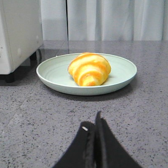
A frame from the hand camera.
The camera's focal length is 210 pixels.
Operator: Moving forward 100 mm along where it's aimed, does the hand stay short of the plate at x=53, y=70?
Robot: Yes.
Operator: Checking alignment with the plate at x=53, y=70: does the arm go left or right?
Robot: From what I can see, left.
